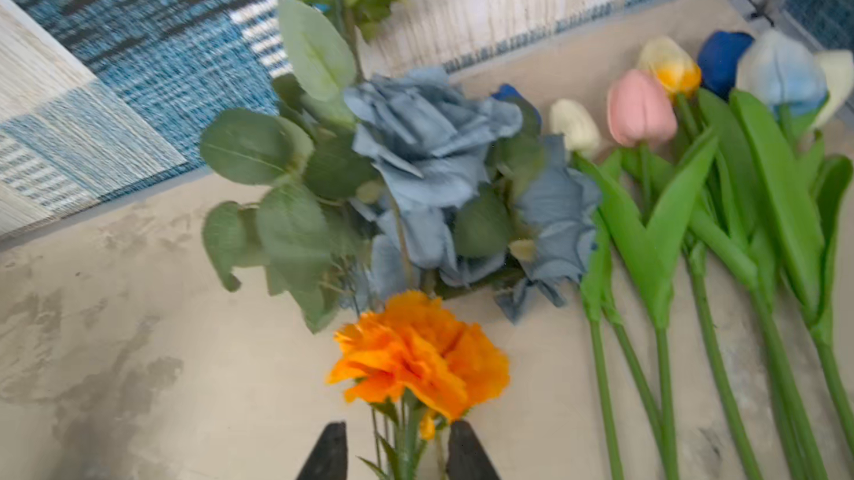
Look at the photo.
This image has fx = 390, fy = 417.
Cutting away the image from the bottom up, is the orange bloom gone before the dusty-blue roses near 425,143?
(A) no
(B) yes
B
In a top-to-bottom list of what's in the photo, would the orange bloom be placed after the dusty-blue roses near 425,143?
(A) yes
(B) no
A
